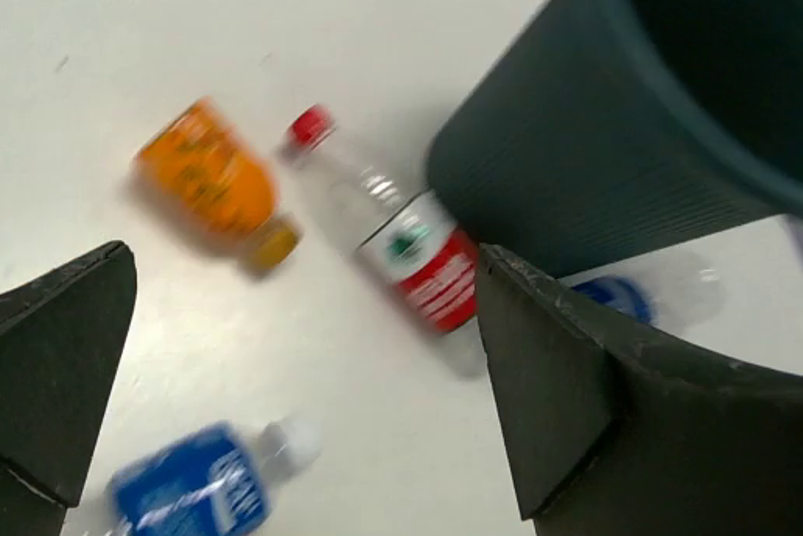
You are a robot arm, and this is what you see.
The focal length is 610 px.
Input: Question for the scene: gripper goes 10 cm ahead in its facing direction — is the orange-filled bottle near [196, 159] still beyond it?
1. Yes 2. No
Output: 1.
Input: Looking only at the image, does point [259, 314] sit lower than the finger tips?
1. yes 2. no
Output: 1.
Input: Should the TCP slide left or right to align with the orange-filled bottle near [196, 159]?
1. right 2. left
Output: 2.
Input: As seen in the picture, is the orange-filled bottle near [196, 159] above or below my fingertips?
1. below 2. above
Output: 2.
